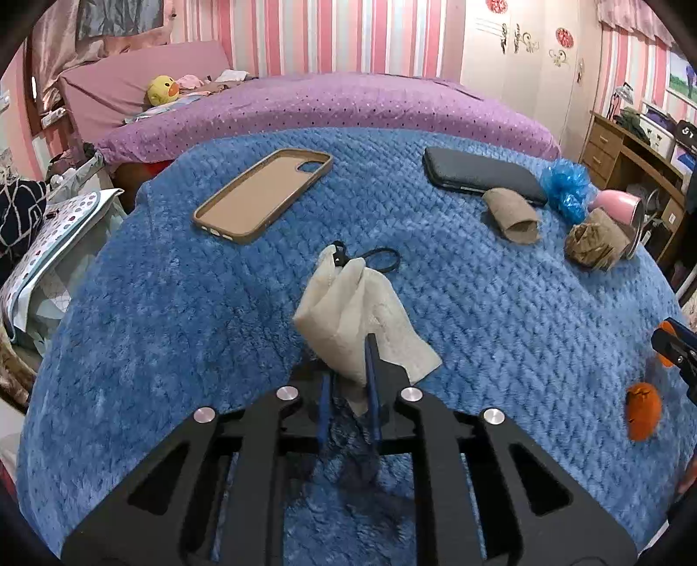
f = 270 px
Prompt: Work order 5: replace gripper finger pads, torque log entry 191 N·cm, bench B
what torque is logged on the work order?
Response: 191 N·cm

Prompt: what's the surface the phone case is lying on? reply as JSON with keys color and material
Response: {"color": "blue", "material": "textured fabric"}

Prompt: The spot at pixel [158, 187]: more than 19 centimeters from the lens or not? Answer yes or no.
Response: yes

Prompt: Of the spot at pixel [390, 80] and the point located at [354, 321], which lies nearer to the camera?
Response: the point located at [354, 321]

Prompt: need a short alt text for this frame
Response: Gripper holding a cream cloth in a bedroom

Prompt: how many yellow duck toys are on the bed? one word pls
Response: One

